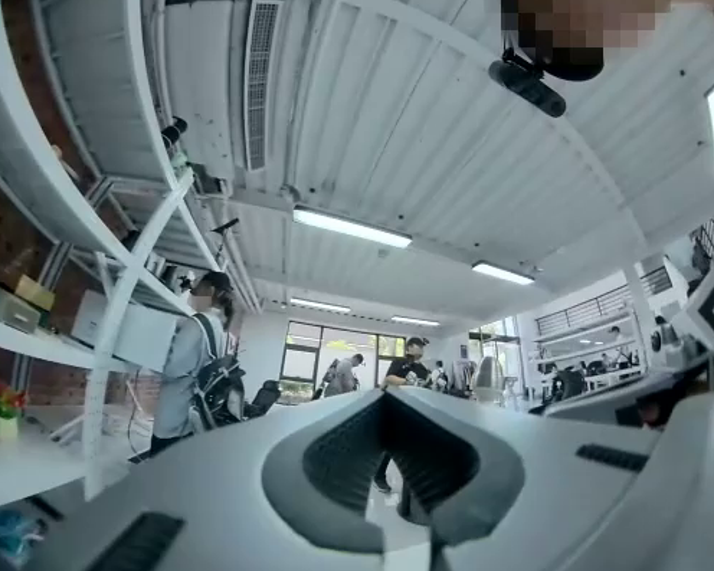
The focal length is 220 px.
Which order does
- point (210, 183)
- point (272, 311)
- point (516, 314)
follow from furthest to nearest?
point (272, 311)
point (516, 314)
point (210, 183)

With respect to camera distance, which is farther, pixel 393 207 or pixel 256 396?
pixel 256 396

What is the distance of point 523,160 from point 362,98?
1514mm

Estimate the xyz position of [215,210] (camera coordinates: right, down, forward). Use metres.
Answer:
(-1.517, -0.778, 2.071)

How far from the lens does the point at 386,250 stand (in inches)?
121.12

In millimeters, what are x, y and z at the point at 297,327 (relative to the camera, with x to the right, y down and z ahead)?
(-1519, 1052, 5429)

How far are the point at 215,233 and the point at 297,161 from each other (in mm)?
987

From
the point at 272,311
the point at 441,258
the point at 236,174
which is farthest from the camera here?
the point at 272,311

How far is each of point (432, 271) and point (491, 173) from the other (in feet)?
6.459

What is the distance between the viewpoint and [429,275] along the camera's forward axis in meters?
3.588

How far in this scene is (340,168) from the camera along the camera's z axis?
1928 millimetres

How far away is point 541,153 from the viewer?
1341mm

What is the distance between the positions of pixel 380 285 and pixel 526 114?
344.6 centimetres

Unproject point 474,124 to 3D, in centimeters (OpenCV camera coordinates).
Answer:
(89.2, -129.4, 132.1)

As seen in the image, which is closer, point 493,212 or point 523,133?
point 523,133

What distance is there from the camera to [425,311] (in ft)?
15.551

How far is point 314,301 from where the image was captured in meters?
4.710

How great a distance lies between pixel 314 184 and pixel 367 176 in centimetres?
56.6

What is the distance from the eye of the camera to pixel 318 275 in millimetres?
3994

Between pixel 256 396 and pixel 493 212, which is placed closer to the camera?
pixel 493 212

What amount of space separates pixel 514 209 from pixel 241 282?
4259mm

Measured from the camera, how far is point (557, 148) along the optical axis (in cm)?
124.7

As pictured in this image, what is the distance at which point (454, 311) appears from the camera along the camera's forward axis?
501.5cm
